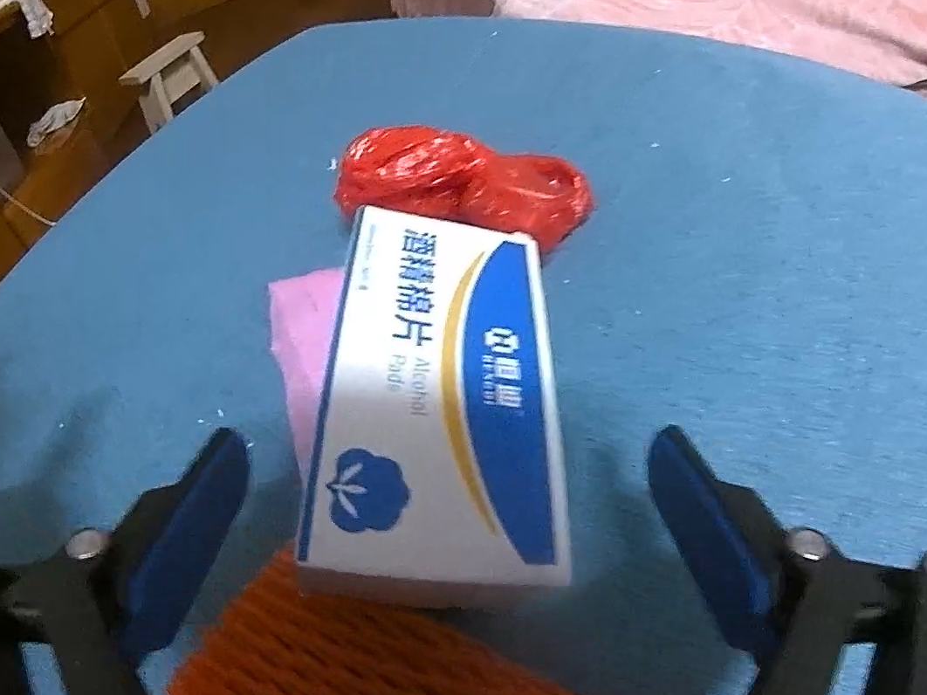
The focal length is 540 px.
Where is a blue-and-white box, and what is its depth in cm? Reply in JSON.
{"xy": [435, 485], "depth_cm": 10.4}
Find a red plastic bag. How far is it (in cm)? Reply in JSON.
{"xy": [425, 170], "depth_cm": 18.3}
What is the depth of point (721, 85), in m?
0.265
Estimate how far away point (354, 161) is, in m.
0.188
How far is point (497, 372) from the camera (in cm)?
12.7
